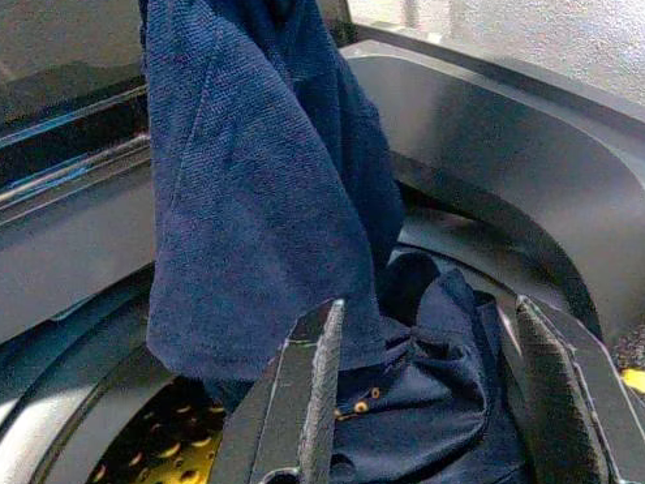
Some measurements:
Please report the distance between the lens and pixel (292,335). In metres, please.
0.092 m
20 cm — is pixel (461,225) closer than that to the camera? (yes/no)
no
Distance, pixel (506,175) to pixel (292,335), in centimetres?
25.7 cm
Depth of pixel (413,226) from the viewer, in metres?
0.409 m
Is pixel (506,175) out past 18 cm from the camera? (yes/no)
yes
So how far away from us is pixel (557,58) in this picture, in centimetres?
61.5 cm
